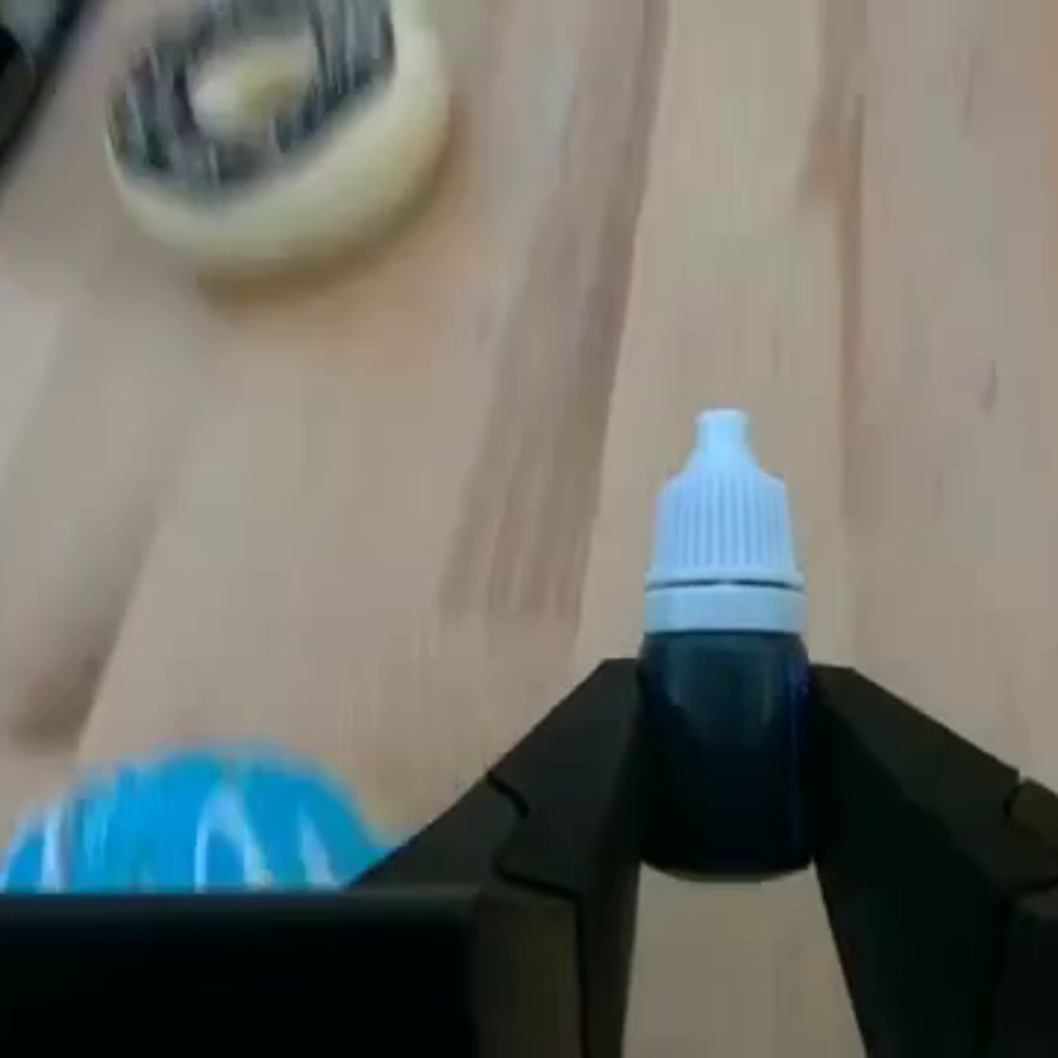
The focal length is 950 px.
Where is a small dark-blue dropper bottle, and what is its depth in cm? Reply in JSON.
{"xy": [721, 650], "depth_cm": 9.5}
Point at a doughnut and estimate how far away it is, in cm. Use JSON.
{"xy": [283, 98], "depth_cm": 21.5}
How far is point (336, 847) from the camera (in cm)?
13.0
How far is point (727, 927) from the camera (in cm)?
14.1
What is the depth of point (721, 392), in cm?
18.3
